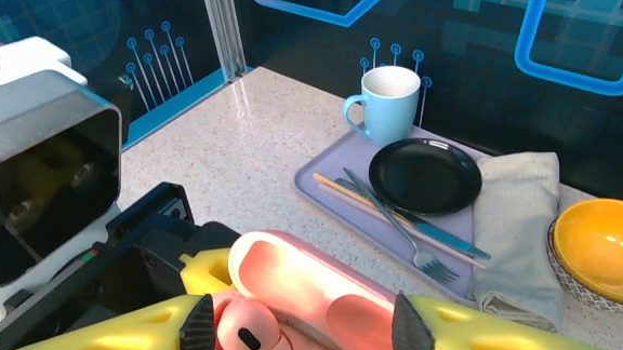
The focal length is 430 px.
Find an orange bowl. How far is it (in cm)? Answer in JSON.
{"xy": [604, 246], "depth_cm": 44.7}
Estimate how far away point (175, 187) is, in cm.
17.8
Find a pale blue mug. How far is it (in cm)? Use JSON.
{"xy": [388, 106], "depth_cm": 59.2}
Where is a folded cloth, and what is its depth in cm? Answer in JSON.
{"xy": [517, 231], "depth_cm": 49.3}
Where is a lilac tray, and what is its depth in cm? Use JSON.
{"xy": [356, 158], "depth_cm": 64.3}
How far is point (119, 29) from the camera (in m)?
0.710
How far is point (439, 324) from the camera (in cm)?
7.3
